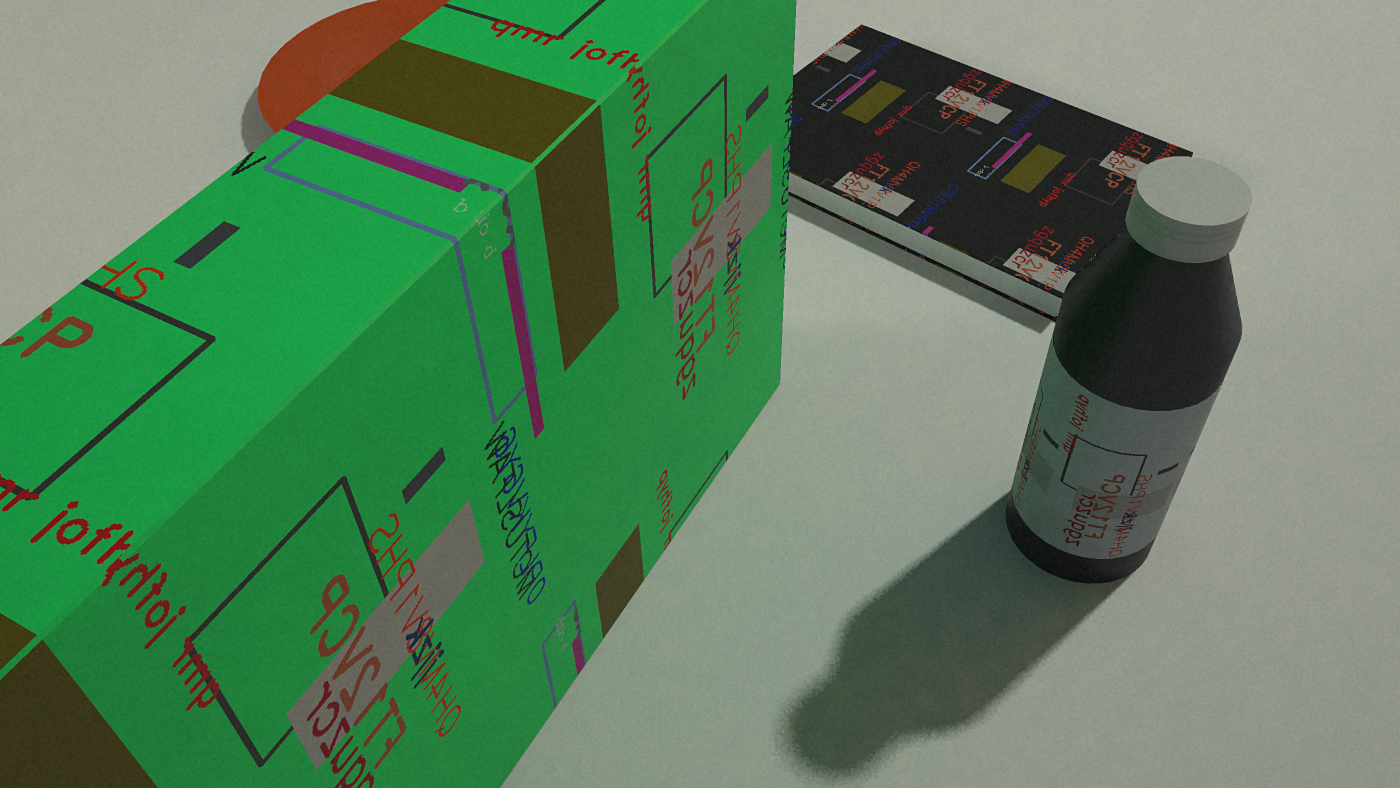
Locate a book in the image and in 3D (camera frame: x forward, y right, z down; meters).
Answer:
(962, 165), at (0.563, 0.120, -0.105)

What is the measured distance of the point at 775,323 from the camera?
45.9 centimetres

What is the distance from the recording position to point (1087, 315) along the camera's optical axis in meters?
0.356

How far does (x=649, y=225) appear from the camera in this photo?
1.089 ft

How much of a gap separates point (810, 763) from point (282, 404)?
8.85 inches

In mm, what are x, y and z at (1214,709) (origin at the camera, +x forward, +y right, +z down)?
(392, 164, 101)

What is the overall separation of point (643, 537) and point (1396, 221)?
0.382 meters

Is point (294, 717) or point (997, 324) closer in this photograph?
point (294, 717)

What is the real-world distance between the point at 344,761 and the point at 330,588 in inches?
2.16

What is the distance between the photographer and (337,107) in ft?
0.935

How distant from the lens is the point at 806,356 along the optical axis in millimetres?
502

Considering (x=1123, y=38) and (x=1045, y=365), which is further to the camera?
(x=1123, y=38)

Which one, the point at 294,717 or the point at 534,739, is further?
the point at 534,739

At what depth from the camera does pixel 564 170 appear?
28.1 centimetres

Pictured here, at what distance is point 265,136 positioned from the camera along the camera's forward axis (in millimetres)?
613

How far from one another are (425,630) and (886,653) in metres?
0.171

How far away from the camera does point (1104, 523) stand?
1.313 ft

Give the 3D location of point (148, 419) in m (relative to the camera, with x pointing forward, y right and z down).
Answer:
(0.220, -0.099, 0.005)
